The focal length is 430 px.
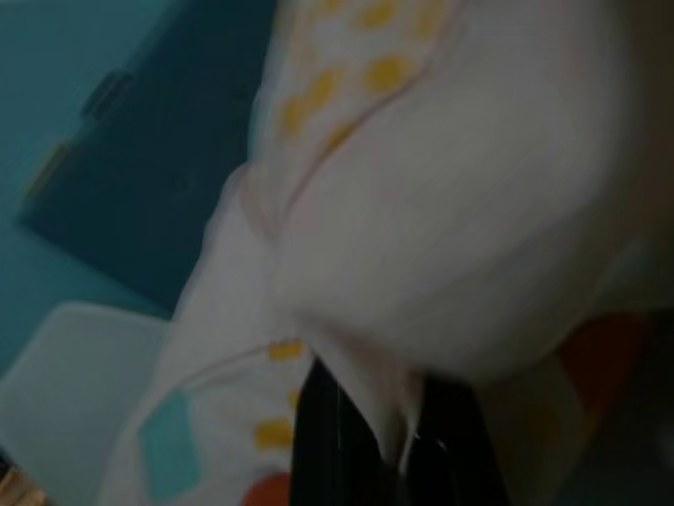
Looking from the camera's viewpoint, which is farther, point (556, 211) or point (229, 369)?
point (229, 369)

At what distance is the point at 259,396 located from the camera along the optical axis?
106 millimetres

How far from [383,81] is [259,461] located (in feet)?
0.290

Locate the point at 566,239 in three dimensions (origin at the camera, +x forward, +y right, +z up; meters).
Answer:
(0.064, 0.034, 0.001)

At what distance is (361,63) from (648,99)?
5.0 cm

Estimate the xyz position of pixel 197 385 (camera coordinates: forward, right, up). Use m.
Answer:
(0.120, -0.040, -0.039)

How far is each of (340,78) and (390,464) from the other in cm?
7.3

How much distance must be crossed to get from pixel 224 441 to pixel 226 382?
0.015 metres

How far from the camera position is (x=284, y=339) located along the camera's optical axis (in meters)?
0.104

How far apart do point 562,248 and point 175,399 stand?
4.21 inches

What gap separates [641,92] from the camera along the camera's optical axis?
65 millimetres

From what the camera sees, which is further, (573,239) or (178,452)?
(178,452)

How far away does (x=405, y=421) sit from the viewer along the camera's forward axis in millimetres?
66

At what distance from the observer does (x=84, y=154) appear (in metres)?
0.853

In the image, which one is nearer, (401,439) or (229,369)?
(401,439)

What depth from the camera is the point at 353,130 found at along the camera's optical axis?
7.4cm

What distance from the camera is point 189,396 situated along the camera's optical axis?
0.392ft

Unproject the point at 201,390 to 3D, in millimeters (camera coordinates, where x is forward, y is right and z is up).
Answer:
(118, -38, -40)

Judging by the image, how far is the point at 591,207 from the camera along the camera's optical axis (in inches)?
2.49

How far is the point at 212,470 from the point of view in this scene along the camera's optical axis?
108 millimetres
